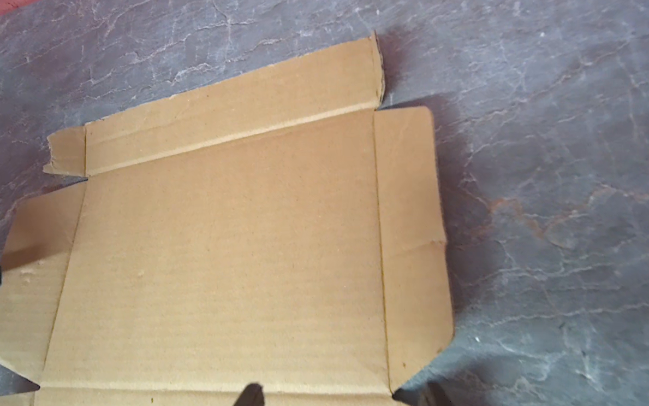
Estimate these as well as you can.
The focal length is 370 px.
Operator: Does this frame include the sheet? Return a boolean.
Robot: true
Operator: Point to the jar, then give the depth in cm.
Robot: no jar visible
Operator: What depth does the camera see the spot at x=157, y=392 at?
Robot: 24.5cm
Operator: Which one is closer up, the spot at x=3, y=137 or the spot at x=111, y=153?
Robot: the spot at x=111, y=153
